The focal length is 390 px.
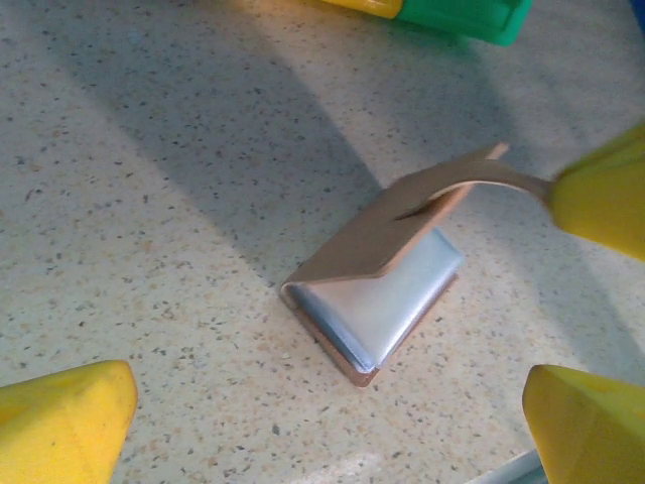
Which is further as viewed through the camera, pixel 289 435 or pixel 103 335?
pixel 289 435

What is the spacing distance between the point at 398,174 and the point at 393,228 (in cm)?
11.1

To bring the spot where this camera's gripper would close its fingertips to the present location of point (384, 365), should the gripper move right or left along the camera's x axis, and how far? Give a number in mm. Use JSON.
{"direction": "right", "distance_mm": 35}

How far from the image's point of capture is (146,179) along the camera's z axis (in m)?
0.199

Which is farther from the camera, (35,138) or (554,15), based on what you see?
(554,15)

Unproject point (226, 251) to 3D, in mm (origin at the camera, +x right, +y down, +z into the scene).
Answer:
(-51, 5, 207)

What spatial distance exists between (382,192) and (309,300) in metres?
0.095

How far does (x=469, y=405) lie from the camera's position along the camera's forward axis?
0.248 m

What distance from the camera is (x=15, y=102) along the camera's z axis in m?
0.182

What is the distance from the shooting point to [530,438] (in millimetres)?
264

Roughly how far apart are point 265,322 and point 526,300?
0.677 ft

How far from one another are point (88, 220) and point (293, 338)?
0.116 meters

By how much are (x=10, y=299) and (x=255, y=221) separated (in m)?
0.114

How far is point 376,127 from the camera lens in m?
0.276

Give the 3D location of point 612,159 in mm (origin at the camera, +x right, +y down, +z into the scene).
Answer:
(83, -23, 111)

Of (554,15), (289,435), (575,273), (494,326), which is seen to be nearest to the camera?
(289,435)

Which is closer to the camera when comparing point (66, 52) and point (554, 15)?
point (66, 52)

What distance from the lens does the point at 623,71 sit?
1.571 ft

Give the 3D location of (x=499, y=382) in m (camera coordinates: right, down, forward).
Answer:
(0.120, 0.096, 0.264)

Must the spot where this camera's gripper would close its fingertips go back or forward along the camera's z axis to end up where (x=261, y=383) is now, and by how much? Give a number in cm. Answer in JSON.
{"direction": "forward", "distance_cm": 10.4}

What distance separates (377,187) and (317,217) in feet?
0.170

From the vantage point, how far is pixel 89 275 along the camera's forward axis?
176mm

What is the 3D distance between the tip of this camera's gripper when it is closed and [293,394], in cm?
12.0

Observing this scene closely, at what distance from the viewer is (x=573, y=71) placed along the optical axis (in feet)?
1.391

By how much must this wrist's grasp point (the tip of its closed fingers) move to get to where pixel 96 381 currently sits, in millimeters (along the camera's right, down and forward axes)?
(-48, -5, -13)

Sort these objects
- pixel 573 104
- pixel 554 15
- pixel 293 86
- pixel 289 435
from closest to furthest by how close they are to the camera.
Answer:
pixel 289 435
pixel 293 86
pixel 573 104
pixel 554 15

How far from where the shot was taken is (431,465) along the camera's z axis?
0.226 meters
